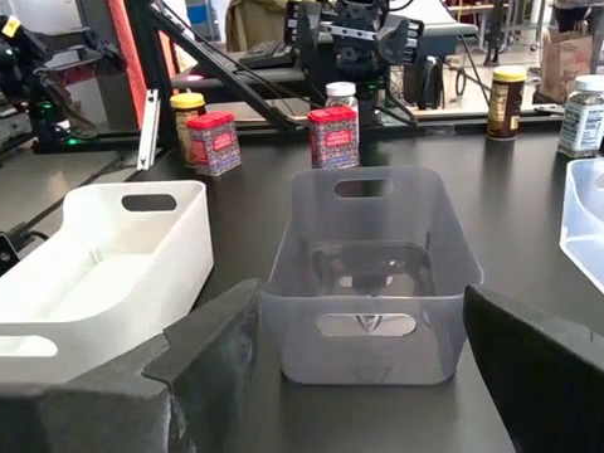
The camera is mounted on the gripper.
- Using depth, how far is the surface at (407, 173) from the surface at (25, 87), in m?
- 0.762 m
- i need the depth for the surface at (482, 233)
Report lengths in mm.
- 414 mm
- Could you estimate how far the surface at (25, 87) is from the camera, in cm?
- 78.5 cm
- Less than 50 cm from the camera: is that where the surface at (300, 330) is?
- yes
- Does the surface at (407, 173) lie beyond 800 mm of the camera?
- no
